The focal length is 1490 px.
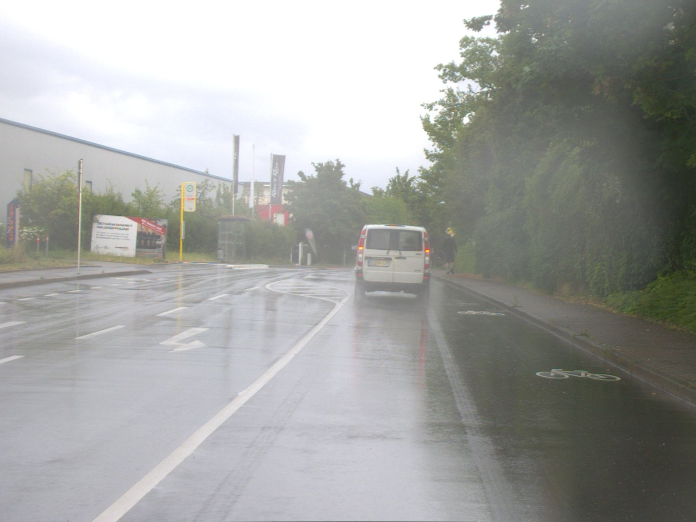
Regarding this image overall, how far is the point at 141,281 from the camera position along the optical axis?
39.8 metres

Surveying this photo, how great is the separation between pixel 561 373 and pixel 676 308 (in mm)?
8760

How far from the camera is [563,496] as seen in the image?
9214 millimetres

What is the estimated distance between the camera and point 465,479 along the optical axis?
9.73 metres

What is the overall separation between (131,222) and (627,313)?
3823cm

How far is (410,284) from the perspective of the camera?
35.5 metres

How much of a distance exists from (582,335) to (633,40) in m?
4.80

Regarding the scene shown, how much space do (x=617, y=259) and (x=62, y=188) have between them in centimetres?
3528

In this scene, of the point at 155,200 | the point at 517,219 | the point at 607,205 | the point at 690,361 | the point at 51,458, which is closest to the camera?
the point at 51,458

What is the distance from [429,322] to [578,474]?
2551 centimetres

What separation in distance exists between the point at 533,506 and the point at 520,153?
42125mm

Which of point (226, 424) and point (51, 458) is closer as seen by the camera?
point (51, 458)

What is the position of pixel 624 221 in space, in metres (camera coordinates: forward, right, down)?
(31.96, 5.93, -0.85)

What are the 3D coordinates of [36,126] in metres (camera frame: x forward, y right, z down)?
(68.36, -14.30, -6.12)

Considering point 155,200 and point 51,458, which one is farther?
point 155,200

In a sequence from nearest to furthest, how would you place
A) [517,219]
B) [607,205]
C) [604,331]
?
[604,331] → [607,205] → [517,219]

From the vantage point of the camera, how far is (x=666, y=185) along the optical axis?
88.5 feet

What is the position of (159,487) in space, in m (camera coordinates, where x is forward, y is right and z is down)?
(9.11, -1.15, 1.38)

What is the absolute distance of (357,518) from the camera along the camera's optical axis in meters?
8.09

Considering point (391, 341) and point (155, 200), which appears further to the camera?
point (155, 200)

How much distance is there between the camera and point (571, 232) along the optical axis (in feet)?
127

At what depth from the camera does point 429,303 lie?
3462 centimetres

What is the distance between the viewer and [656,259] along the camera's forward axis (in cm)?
3078
